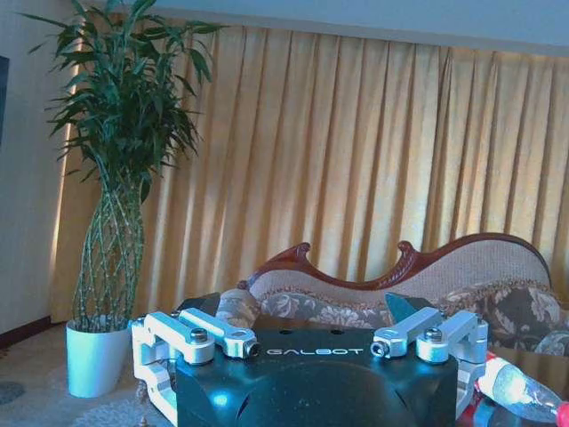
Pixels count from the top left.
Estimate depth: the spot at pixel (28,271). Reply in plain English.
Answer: The depth is 7.7 ft.
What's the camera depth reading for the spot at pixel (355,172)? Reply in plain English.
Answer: It's roughly 8.1 ft from the lens.
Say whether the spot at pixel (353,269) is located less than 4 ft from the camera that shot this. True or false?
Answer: false
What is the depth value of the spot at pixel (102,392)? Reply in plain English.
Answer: Roughly 5.9 ft from the viewpoint.
